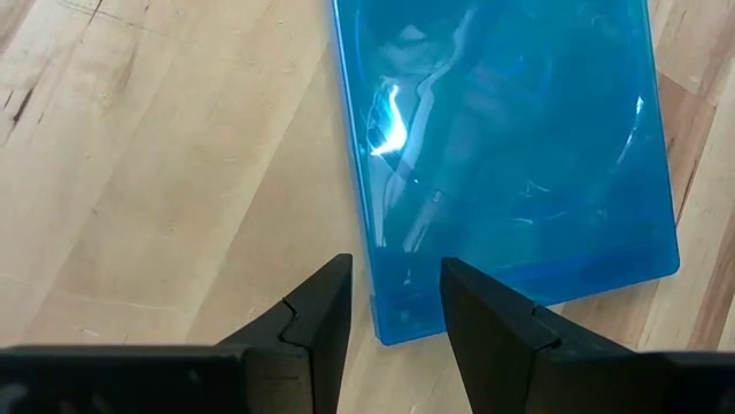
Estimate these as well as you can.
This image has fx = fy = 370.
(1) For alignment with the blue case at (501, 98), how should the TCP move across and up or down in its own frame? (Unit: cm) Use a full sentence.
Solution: It's 4.1 cm to the right and 4.7 cm up in the gripper's frame.
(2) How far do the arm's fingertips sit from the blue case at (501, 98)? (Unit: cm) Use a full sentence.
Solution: The distance separating the blue case at (501, 98) from the fingertips is 8.4 cm.
